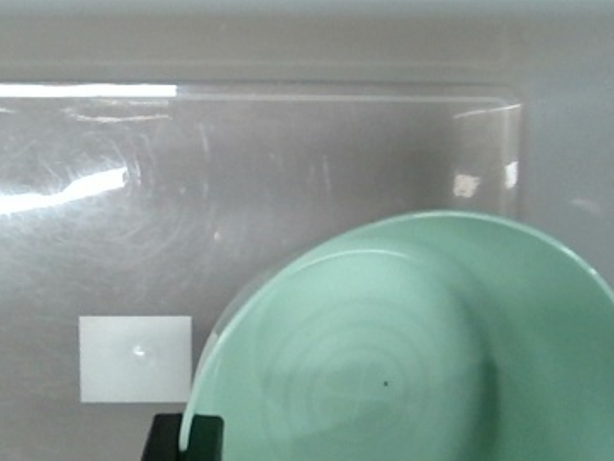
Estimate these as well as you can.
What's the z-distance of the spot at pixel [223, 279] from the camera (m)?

About 0.260 m.

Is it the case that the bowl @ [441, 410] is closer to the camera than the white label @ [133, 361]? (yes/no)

Yes.

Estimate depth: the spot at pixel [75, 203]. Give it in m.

About 0.249 m.

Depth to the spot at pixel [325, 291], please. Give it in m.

About 0.212 m.

